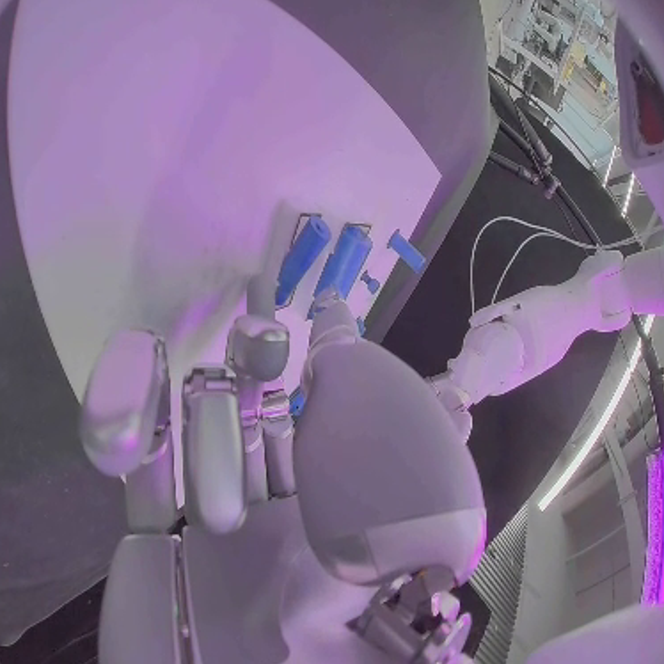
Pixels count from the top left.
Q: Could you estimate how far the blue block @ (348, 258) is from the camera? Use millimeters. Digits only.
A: 157
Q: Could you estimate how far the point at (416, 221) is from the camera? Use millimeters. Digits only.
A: 317
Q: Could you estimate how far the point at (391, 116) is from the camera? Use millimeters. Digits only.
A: 145
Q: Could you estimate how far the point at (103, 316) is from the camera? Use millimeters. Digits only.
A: 67
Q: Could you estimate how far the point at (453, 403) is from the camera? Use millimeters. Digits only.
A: 361
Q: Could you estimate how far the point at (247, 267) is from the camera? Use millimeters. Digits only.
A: 124
